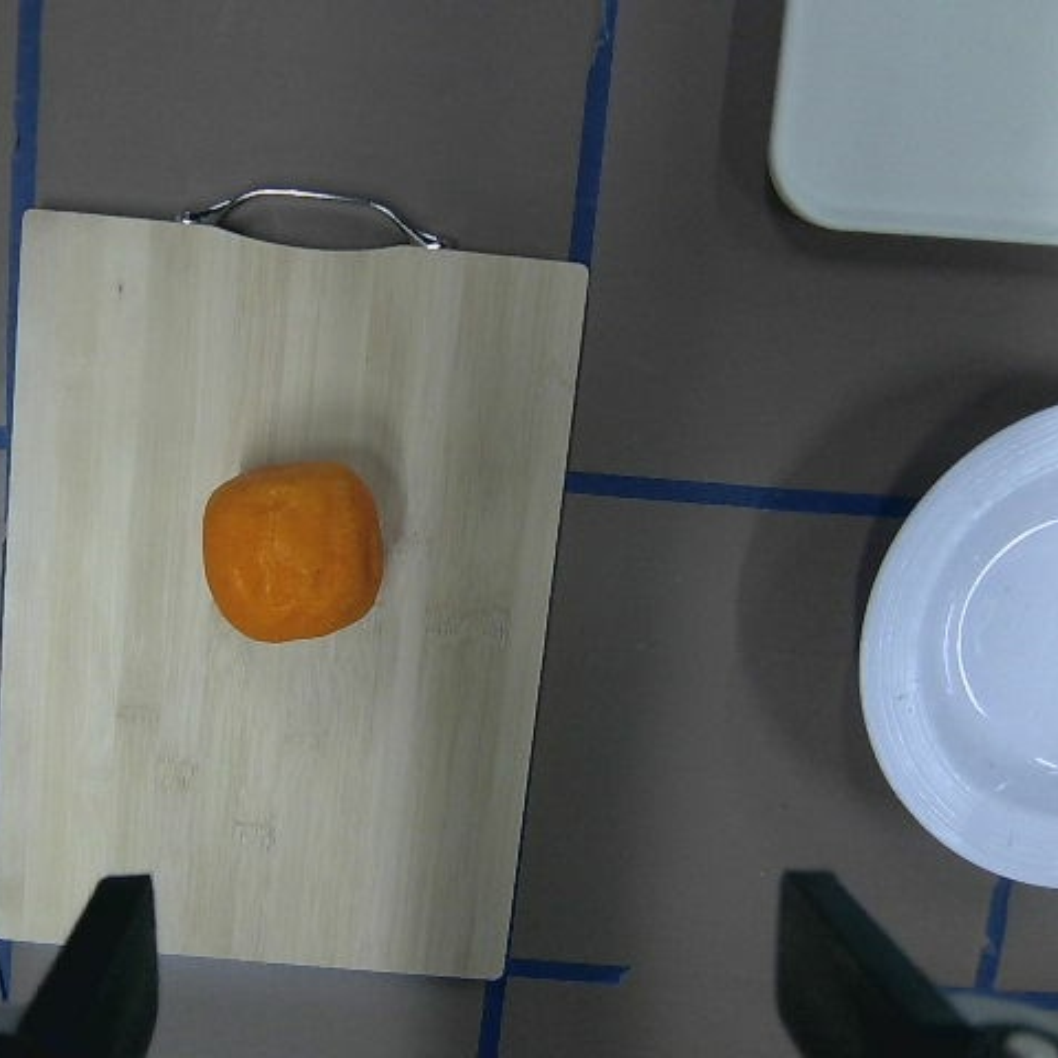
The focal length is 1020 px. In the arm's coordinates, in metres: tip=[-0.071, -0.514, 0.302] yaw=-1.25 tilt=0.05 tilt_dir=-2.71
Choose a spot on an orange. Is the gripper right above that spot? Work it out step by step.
Orange: at (292, 538)
Going straight down, the gripper lands at: (402, 556)
Gap right in the image: about -0.043 m
Gap up in the image: about 0.020 m
Image right, in the arm's axes = (cos(yaw), sin(yaw)) = (cos(-1.25), sin(-1.25)) = (0.315, -0.949)
Image up, in the arm's axes = (-sin(yaw), cos(yaw)) = (0.949, 0.315)
Move = gap right * image right + gap up * image up = -0.043 * (0.315, -0.949) + 0.020 * (0.949, 0.315) = (0.005, 0.047) m
New position = tip + move = (-0.071, -0.514) + (0.005, 0.047) = (-0.066, -0.467) m
Distance to move = sqrt(0.005^2 + 0.047^2) = 0.047 m
Lined up (within 0.02 m)? 0.047 >= 0.02, so no
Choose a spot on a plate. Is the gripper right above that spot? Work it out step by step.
Plate: at (968, 666)
Going straight down, the gripper lands at: (402, 556)
Gap right in the image: about 0.258 m
Gap up in the image: about -0.053 m
Image right, in the arm's axes = (cos(yaw), sin(yaw)) = (cos(-1.25), sin(-1.25)) = (0.315, -0.949)
Image up, in the arm's axes = (-sin(yaw), cos(yaw)) = (0.949, 0.315)
Move = gap right * image right + gap up * image up = 0.258 * (0.315, -0.949) + (-0.053) * (0.949, 0.315) = (0.031, -0.262) m
New position = tip + move = (-0.071, -0.514) + (0.031, -0.262) = (-0.040, -0.776) m
Distance to move = sqrt(0.031^2 + (-0.262)^2) = 0.264 m
Lined up (within 0.02 m)? 0.264 >= 0.02, so no
